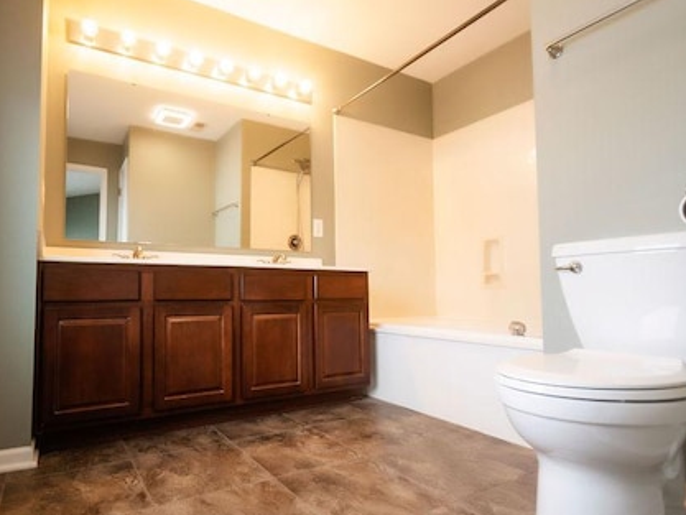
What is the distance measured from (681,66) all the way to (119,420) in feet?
7.80

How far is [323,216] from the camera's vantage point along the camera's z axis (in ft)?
8.96

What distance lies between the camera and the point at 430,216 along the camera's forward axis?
3279 mm

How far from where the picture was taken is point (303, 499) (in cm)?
118

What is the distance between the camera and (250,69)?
8.15 feet

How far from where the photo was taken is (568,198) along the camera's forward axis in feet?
5.20

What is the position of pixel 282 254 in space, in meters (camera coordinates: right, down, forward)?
(-0.43, -0.02, 2.52)

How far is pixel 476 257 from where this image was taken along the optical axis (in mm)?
3024

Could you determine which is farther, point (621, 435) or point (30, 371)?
point (30, 371)

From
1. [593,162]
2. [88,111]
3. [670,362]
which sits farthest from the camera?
[88,111]

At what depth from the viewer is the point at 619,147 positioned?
1499mm

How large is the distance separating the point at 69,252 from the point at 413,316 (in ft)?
7.76

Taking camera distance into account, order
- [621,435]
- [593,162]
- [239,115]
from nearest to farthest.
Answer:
1. [621,435]
2. [593,162]
3. [239,115]

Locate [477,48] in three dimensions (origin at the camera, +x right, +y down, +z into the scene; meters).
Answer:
(0.91, -1.48, 3.00)

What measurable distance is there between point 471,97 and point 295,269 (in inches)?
79.6

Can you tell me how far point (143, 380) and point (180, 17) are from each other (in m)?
2.10

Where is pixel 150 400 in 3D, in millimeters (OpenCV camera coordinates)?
(-869, 640, 1570)

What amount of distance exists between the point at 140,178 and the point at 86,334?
977 mm

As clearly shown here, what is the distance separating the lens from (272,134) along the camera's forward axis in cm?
258

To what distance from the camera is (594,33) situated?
1.57m

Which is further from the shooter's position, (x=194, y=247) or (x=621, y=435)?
(x=194, y=247)

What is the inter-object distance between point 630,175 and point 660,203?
0.42 ft

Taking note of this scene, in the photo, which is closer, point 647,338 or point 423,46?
point 647,338
